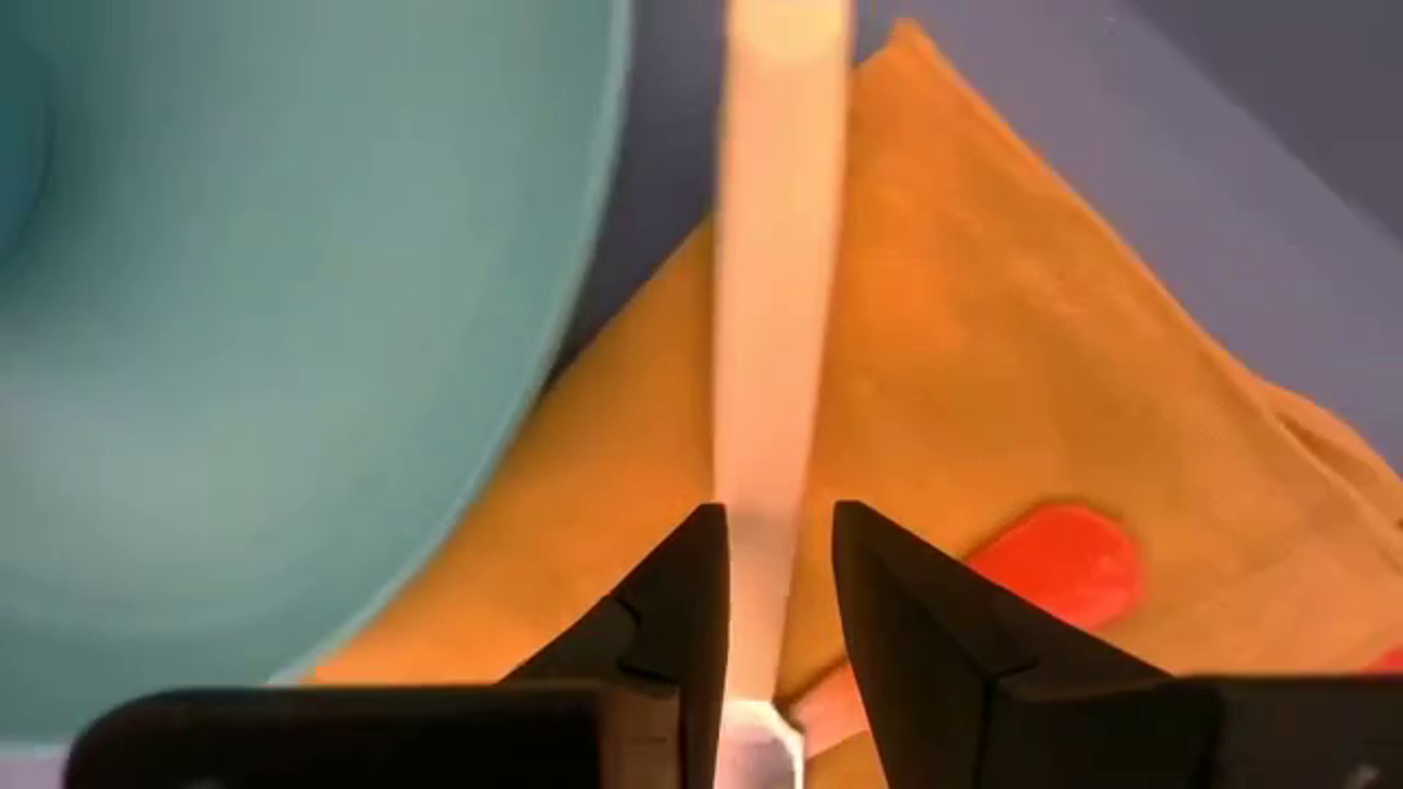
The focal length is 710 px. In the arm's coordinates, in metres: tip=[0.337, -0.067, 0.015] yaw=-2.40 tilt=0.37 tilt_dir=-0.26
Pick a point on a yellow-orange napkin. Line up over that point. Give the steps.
Yellow-orange napkin: at (1053, 395)
Spot straight below the gripper: (775, 520)
Offset right in the image ≈ 0.044 m
Offset up in the image ≈ 0.020 m
Image right, in the arm's axes = (cos(yaw), sin(yaw)) = (cos(-2.40), sin(-2.40)) = (-0.737, -0.675)
Image up, in the arm's axes = (-sin(yaw), cos(yaw)) = (0.675, -0.737)
Move = offset right · image right + offset up · image up = 0.044 · (-0.737, -0.675) + 0.020 · (0.675, -0.737) = (-0.019, -0.044) m
Target = tip + move = (0.337, -0.067) + (-0.019, -0.044) = (0.318, -0.111) m
Length of the move = √((-0.019)² + (-0.044)²) = 0.048 m
Lined up before moving (within 0.02 m)? 0.048 ≥ 0.02, so no
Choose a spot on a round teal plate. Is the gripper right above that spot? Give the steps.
Round teal plate: at (261, 329)
Spot straight below the gripper: (775, 520)
Offset right in the image ≈ -0.105 m
Offset up in the image ≈ 0.033 m
Image right, in the arm's axes = (cos(yaw), sin(yaw)) = (cos(-2.40), sin(-2.40)) = (-0.737, -0.675)
Image up, in the arm's axes = (-sin(yaw), cos(yaw)) = (0.675, -0.737)
Move = offset right · image right + offset up · image up = -0.105 · (-0.737, -0.675) + 0.033 · (0.675, -0.737) = (0.100, 0.047) m
Target = tip + move = (0.337, -0.067) + (0.100, 0.047) = (0.437, -0.020) m
Length of the move = √(0.100² + 0.047²) = 0.110 m
Lined up (within 0.02 m)? 0.110 ≥ 0.02, so no
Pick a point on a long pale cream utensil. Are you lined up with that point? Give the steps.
Long pale cream utensil: at (781, 261)
Spot straight below the gripper: (775, 520)
Offset right in the image ≈ 0.002 m
Offset up in the image ≈ 0.040 m
Image right, in the arm's axes = (cos(yaw), sin(yaw)) = (cos(-2.40), sin(-2.40)) = (-0.737, -0.675)
Image up, in the arm's axes = (-sin(yaw), cos(yaw)) = (0.675, -0.737)
Move = offset right · image right + offset up · image up = 0.002 · (-0.737, -0.675) + 0.040 · (0.675, -0.737) = (0.026, -0.031) m
Target = tip + move = (0.337, -0.067) + (0.026, -0.031) = (0.363, -0.098) m
Length of the move = √(0.026² + (-0.031)²) = 0.040 m
Lined up (within 0.02 m)? 0.040 ≥ 0.02, so no
